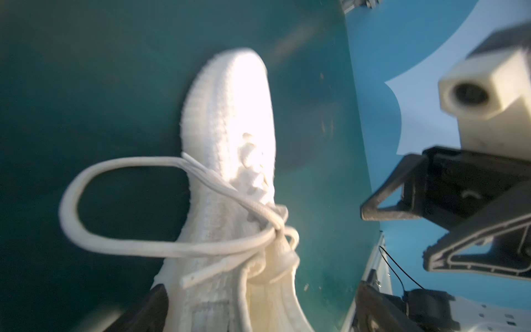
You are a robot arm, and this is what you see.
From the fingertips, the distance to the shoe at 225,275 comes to 1.8 cm.
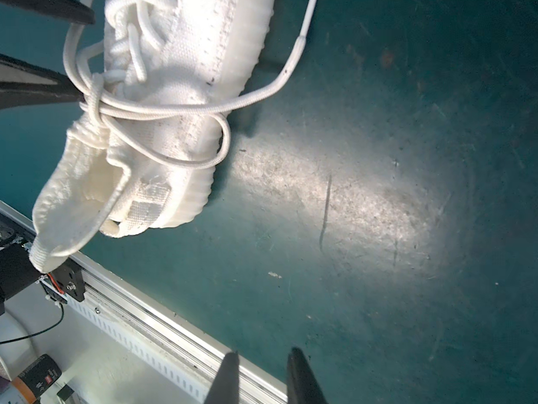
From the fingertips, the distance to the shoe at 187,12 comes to 15.0 cm.
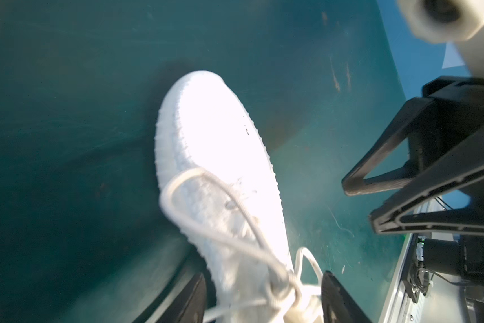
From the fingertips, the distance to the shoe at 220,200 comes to 5.0 cm.
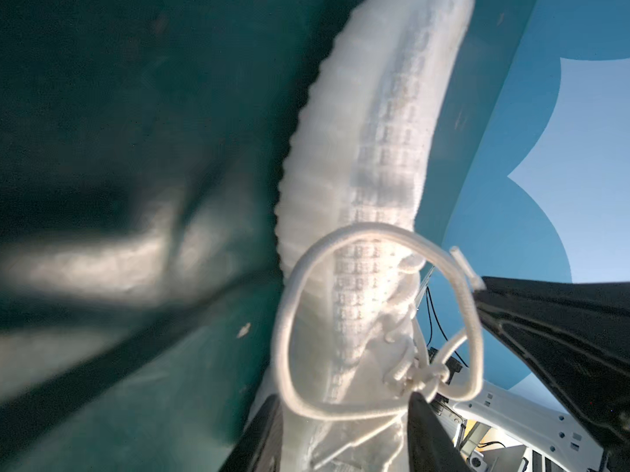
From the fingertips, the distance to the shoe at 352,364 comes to 2.8 cm.
